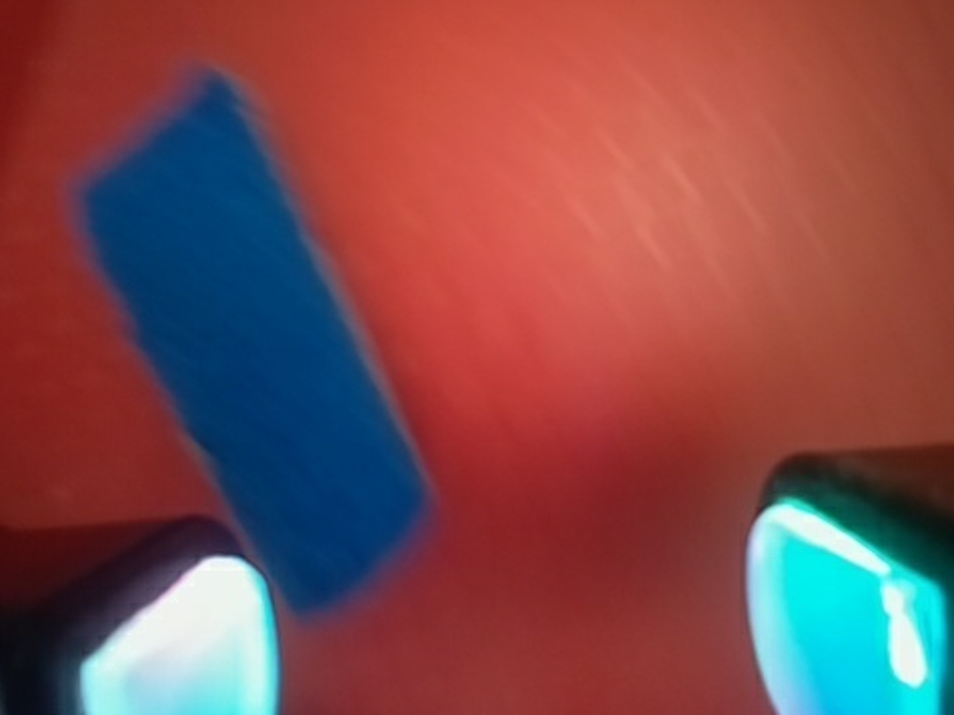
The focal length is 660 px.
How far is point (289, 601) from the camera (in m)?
0.111
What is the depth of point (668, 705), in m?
0.111
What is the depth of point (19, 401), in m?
0.110
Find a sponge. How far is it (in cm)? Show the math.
Pixel: (253, 337)
Edge pixels: (148, 136), (365, 580)
Span in the image = √((365 − 148)² + (580 − 136)²) = 494 px
Real span ≈ 8.3 cm
Depth = focal length × real span ÷ span in the image = 660 × 8.3 ÷ 494 = 11.1 cm
